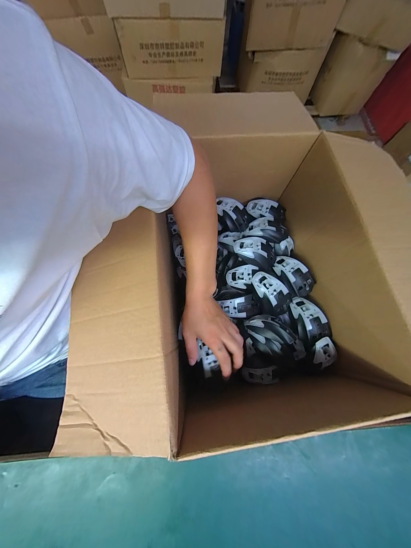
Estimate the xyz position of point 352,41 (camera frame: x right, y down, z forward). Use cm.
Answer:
(80.5, -127.4, 102.0)

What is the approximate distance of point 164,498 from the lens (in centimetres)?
25.3

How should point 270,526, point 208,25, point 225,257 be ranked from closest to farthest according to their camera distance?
1. point 270,526
2. point 225,257
3. point 208,25

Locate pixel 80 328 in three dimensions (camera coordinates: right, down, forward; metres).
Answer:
(-0.205, 0.089, 0.307)

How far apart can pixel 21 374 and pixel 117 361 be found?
22.6 cm

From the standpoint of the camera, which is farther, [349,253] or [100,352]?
[349,253]

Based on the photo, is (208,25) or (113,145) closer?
(113,145)

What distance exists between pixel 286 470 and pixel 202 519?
13.3 cm

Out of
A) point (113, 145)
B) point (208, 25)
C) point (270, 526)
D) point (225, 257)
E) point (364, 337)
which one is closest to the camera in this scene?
point (113, 145)

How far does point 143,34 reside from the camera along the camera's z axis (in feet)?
2.688

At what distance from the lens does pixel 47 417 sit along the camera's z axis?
1.168ft

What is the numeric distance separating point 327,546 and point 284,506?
0.065 metres

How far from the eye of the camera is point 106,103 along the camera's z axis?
0.513 feet

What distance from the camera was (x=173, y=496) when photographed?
25.5 cm

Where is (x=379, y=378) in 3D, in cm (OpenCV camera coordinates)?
(30.3, 18.2, 32.6)

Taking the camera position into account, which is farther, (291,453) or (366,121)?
(366,121)

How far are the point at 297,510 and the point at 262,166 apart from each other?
0.625 m

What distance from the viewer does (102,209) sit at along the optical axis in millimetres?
215

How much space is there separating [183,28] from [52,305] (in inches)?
49.18

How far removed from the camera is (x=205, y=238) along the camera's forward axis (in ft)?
1.071

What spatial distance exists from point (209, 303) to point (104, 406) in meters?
0.225

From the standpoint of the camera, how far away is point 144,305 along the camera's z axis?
0.889ft

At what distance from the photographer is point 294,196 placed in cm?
51.5
